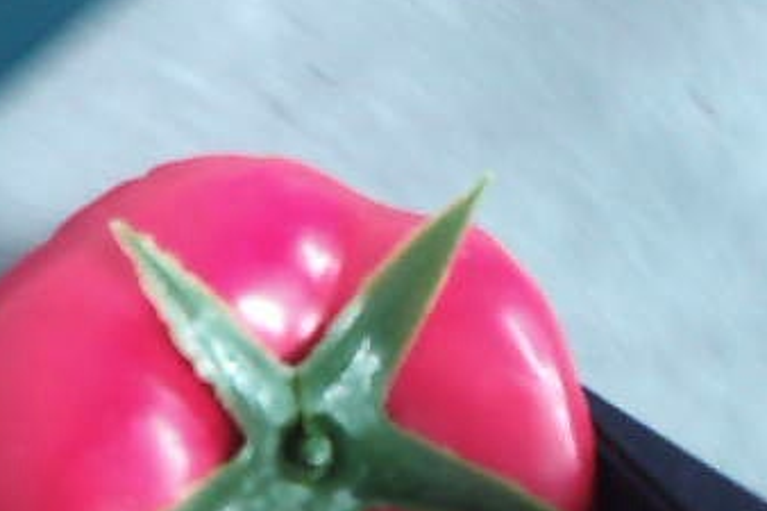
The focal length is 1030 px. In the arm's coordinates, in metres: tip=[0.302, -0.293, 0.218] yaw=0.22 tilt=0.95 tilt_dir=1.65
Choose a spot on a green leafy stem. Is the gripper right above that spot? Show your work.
Green leafy stem: pixel (302, 448)
Going straight down, the gripper lands at: (254, 417)
Error right in the picture: about 0.001 m
Error up in the picture: about -0.009 m
Picture right, in the arm's axes = (cos(yaw), sin(yaw)) = (cos(0.22), sin(0.22)) = (0.976, 0.218)
Picture up, in the arm's axes = (-sin(yaw), cos(yaw)) = (-0.218, 0.976)
Move = error right * picture right + error up * picture up = 0.001 * (0.976, 0.218) + (-0.009) * (-0.218, 0.976) = (0.003, -0.009) m
Goal = tip + move = (0.302, -0.293) + (0.003, -0.009) = (0.305, -0.302) m
Length of the move = sqrt(0.003^2 + (-0.009)^2) = 0.009 m
Lined up (within 0.02 m)? 0.009 < 0.02, so yes
